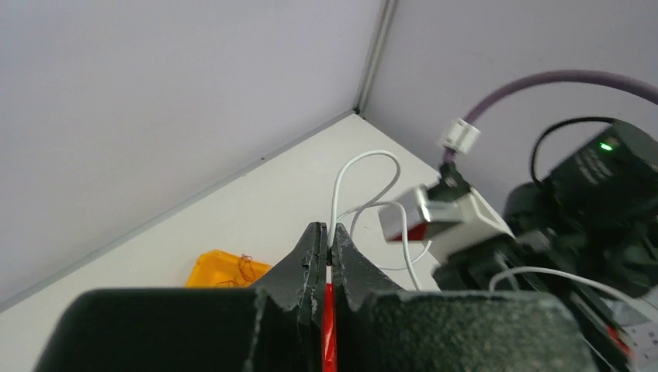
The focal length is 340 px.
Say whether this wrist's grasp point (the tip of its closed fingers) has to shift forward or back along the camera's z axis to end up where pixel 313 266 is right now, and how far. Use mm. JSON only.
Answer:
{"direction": "back", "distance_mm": 57}

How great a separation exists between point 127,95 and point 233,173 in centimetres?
32.0

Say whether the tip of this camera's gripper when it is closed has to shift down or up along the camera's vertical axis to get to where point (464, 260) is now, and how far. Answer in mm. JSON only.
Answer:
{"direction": "down", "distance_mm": 28}

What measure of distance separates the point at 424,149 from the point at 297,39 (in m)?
0.452

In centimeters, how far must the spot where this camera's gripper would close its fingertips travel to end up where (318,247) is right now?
4.1

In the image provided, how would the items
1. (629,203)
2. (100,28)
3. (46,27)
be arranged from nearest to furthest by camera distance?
1. (629,203)
2. (46,27)
3. (100,28)

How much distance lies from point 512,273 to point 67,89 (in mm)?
511

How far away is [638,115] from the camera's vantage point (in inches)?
22.43

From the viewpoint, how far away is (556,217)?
244 mm

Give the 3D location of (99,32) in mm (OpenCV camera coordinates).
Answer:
(-278, -186, 394)

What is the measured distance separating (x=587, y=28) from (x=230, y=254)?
72.4 centimetres

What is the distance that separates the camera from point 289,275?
8.6 centimetres

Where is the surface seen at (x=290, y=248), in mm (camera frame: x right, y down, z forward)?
(-87, 120, 677)

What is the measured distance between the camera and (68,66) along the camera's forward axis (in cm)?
39.4

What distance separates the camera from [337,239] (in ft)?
0.393

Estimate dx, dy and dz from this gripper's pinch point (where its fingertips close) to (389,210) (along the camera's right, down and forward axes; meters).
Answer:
(0.039, -0.004, 0.076)

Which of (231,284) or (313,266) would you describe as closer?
(313,266)

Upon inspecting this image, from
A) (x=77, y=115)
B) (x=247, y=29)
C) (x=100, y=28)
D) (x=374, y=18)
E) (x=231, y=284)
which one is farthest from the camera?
(x=374, y=18)

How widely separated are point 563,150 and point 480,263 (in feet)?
2.048

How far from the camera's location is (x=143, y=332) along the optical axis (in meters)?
0.031

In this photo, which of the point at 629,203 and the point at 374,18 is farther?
the point at 374,18

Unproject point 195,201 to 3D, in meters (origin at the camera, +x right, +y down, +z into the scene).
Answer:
(-0.291, 0.026, 0.710)

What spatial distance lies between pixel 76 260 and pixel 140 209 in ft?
0.437

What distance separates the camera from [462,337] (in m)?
0.031

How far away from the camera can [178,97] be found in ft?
1.740

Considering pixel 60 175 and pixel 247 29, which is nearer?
pixel 60 175

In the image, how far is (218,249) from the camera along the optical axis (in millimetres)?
650
